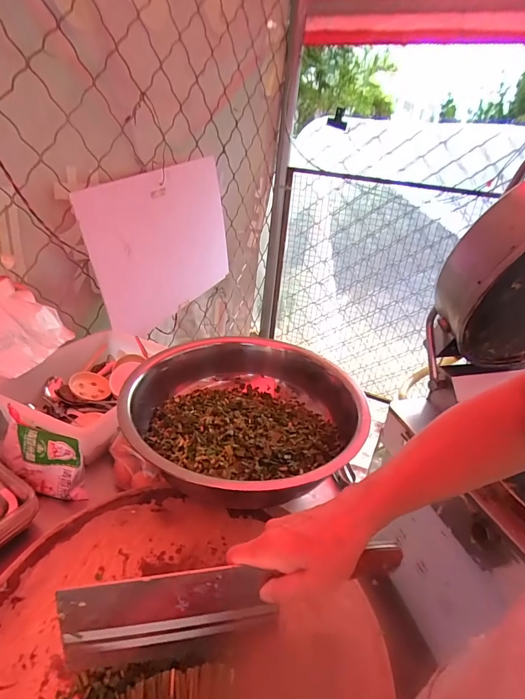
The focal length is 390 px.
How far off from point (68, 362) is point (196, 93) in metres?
0.89

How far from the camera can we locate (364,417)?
618 mm

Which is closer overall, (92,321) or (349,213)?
(92,321)

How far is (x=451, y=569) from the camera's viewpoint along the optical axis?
1.03m

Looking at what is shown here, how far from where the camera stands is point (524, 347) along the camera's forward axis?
1.09 meters

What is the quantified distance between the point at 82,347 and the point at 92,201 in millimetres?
377

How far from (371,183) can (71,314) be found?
3.786 ft

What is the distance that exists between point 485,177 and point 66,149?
127.9 centimetres

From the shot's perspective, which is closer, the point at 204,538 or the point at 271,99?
the point at 204,538

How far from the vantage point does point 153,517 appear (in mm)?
583

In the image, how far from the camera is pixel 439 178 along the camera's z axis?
1.36 meters

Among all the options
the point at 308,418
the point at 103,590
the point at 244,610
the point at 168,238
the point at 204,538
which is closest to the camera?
the point at 103,590

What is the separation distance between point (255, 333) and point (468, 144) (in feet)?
3.94

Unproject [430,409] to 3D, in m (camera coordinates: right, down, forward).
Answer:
(0.555, 0.198, 1.288)

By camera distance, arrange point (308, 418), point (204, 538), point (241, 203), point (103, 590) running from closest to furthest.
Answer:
point (103, 590) → point (204, 538) → point (308, 418) → point (241, 203)

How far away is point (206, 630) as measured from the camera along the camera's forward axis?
0.37 m

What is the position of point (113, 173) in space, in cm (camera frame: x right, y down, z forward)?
(-39.9, -47.3, 104.5)

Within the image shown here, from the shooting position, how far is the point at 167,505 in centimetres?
60.6

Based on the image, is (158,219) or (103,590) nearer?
(103,590)

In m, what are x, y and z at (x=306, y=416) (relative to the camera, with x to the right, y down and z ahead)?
(0.083, 0.126, 0.731)

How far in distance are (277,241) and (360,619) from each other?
5.086ft

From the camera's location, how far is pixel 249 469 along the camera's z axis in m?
0.58

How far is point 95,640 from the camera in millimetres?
344
